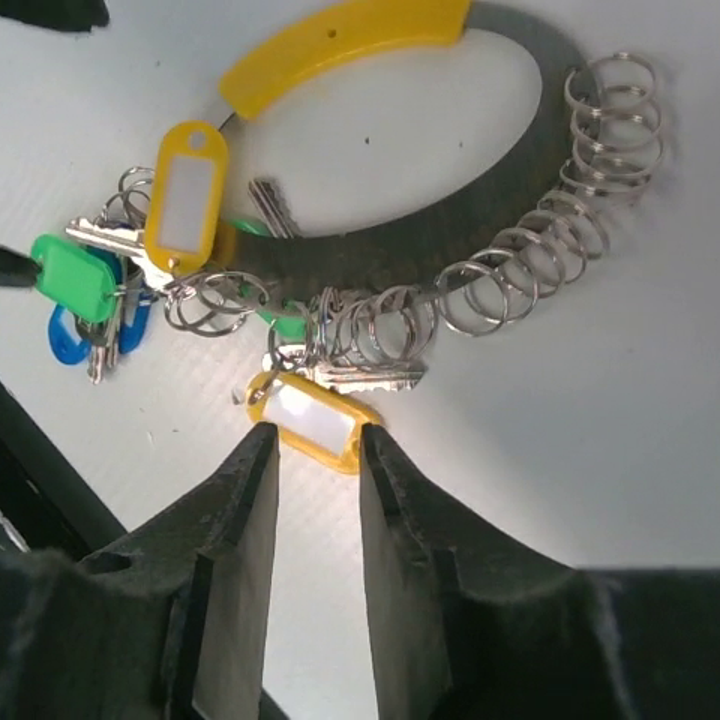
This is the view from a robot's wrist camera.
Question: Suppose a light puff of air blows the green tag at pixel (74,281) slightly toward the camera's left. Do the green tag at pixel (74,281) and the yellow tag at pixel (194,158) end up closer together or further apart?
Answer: further apart

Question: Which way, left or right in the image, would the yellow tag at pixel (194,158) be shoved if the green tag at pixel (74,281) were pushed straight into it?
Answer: right

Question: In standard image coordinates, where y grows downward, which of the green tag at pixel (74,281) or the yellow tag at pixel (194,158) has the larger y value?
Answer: the green tag

